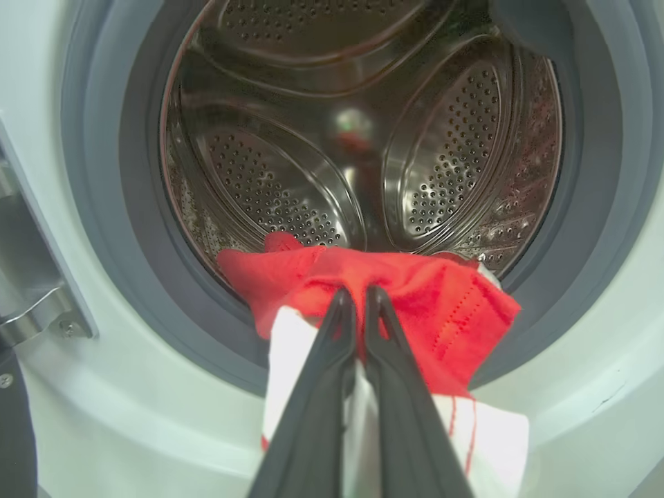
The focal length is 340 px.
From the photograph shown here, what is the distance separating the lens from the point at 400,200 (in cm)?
55.8

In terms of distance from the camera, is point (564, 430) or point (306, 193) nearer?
point (564, 430)

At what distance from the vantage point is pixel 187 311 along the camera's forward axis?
0.24m

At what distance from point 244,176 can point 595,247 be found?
1.652ft

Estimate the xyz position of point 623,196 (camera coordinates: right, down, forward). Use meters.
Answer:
(0.173, -0.032, 0.184)

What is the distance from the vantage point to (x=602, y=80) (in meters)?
0.17

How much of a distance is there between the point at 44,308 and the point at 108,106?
12.9 centimetres

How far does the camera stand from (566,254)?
22.4cm

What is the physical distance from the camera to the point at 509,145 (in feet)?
1.65

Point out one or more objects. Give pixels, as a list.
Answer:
- clothes (429, 290)

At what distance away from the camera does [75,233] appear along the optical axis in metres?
0.20

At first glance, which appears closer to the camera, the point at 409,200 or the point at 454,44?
the point at 454,44

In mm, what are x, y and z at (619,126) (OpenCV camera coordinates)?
(157, -67, 170)

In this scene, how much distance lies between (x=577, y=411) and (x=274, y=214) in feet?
1.65

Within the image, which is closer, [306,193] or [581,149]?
[581,149]

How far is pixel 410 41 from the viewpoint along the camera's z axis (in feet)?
1.48

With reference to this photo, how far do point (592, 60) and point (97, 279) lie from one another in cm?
31.1

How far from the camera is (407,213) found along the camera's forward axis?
1.855 feet
